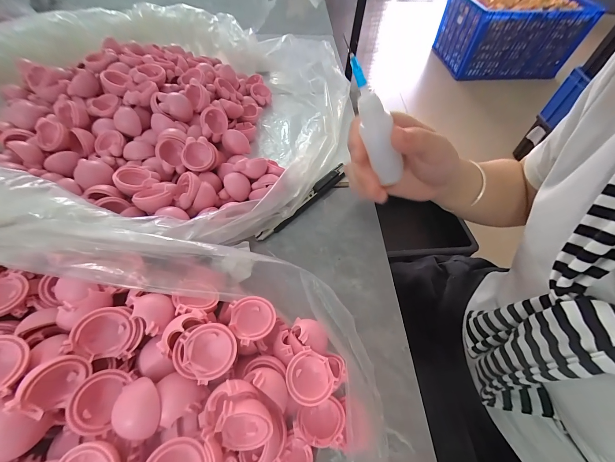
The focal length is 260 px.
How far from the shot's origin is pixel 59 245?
0.167 metres

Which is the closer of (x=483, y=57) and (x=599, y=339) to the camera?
(x=599, y=339)

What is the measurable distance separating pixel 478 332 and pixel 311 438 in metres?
0.206

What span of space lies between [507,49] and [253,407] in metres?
2.708

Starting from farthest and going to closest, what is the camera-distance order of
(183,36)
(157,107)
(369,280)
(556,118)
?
1. (556,118)
2. (183,36)
3. (157,107)
4. (369,280)

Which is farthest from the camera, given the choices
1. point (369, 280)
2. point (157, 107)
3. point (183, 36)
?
point (183, 36)

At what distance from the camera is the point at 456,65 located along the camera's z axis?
212.3 centimetres

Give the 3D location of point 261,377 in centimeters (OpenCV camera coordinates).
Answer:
(-2.6, 8.3, 14.8)

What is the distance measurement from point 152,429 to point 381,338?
158 millimetres

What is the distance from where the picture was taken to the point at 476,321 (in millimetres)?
272

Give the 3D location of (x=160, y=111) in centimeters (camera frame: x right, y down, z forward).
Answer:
(-14.6, -11.9, 26.0)

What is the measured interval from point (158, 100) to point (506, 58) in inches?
103.01

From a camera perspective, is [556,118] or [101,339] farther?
[556,118]

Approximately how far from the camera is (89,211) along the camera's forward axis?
18.3cm

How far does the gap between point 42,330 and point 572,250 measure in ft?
1.179

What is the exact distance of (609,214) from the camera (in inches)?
6.84

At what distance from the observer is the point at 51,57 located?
1.141ft

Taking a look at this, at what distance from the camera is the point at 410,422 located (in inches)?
7.03

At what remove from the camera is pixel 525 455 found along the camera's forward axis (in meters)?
0.242

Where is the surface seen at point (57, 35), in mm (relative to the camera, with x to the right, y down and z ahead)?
(-329, -257, 344)

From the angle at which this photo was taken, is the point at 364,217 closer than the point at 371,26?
Yes

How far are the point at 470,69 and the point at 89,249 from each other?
8.731 ft

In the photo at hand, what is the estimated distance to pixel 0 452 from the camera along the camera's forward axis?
127 mm
